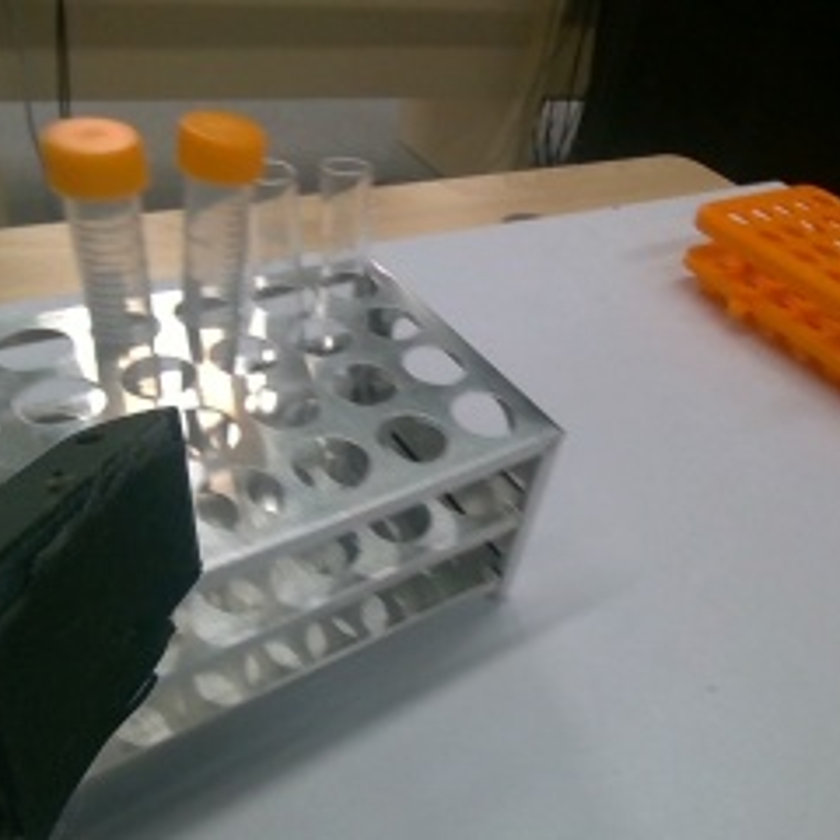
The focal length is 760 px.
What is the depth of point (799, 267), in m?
0.391
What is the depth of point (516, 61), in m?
1.775
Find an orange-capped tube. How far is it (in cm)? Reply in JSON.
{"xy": [92, 148], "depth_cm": 16.5}
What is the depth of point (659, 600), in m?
0.267
